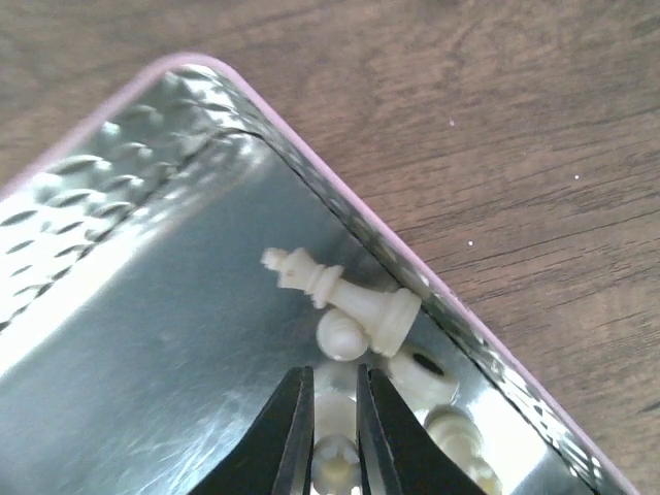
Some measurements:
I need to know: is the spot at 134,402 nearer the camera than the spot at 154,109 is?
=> no
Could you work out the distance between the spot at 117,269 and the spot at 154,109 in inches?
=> 2.3 inches
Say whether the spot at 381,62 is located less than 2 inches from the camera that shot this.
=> no
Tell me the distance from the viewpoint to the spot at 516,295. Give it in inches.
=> 5.0 inches
